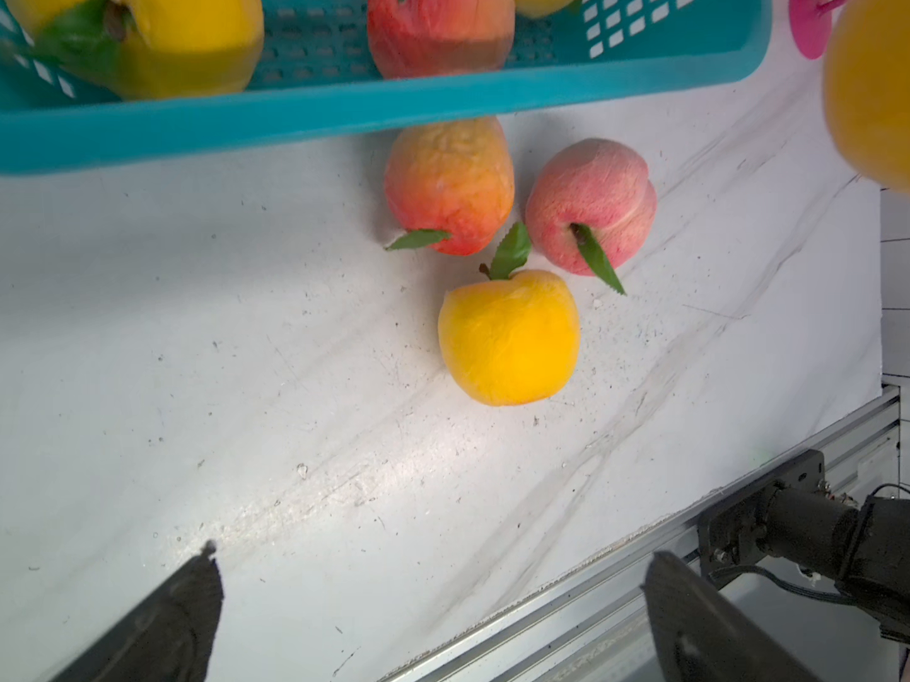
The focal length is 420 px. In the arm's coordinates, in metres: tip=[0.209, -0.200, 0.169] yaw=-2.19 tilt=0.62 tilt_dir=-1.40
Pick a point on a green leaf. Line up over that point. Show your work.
Green leaf: pixel (589, 248)
Spot straight below the gripper: (295, 417)
Error right in the picture ≈ 0.150 m
Error up in the picture ≈ 0.086 m
Picture right, in the arm's axes = (cos(yaw), sin(yaw)) = (cos(-2.19), sin(-2.19)) = (-0.580, -0.814)
Picture up, in the arm's axes = (-sin(yaw), cos(yaw)) = (0.814, -0.580)
Move = error right · picture right + error up · picture up = 0.150 · (-0.580, -0.814) + 0.086 · (0.814, -0.580) = (-0.017, -0.172) m
New position = tip + move = (0.209, -0.200) + (-0.017, -0.172) = (0.192, -0.372) m
Length of the move = √((-0.017)² + (-0.172)²) = 0.173 m
Already lined up (within 0.02 m)? 0.173 ≥ 0.02, so no
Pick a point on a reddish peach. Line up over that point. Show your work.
Reddish peach: pixel (443, 9)
Spot straight below the gripper: (295, 417)
Error right in the picture ≈ 0.051 m
Error up in the picture ≈ 0.175 m
Picture right, in the arm's axes = (cos(yaw), sin(yaw)) = (cos(-2.19), sin(-2.19)) = (-0.580, -0.814)
Picture up, in the arm's axes = (-sin(yaw), cos(yaw)) = (0.814, -0.580)
Move = error right · picture right + error up · picture up = 0.051 · (-0.580, -0.814) + 0.175 · (0.814, -0.580) = (0.113, -0.143) m
New position = tip + move = (0.209, -0.200) + (0.113, -0.143) = (0.322, -0.343) m
Length of the move = √(0.113² + (-0.143)²) = 0.182 m
Already lined up (within 0.02 m)? 0.182 ≥ 0.02, so no
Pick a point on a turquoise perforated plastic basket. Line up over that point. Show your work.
Turquoise perforated plastic basket: pixel (64, 122)
Spot straight below the gripper: (295, 417)
Error right in the picture ≈ -0.072 m
Error up in the picture ≈ 0.097 m
Picture right, in the arm's axes = (cos(yaw), sin(yaw)) = (cos(-2.19), sin(-2.19)) = (-0.580, -0.814)
Picture up, in the arm's axes = (-sin(yaw), cos(yaw)) = (0.814, -0.580)
Move = error right · picture right + error up · picture up = -0.072 · (-0.580, -0.814) + 0.097 · (0.814, -0.580) = (0.121, 0.002) m
New position = tip + move = (0.209, -0.200) + (0.121, 0.002) = (0.330, -0.198) m
Length of the move = √(0.121² + 0.002²) = 0.121 m
Already lined up (within 0.02 m)? 0.121 ≥ 0.02, so no
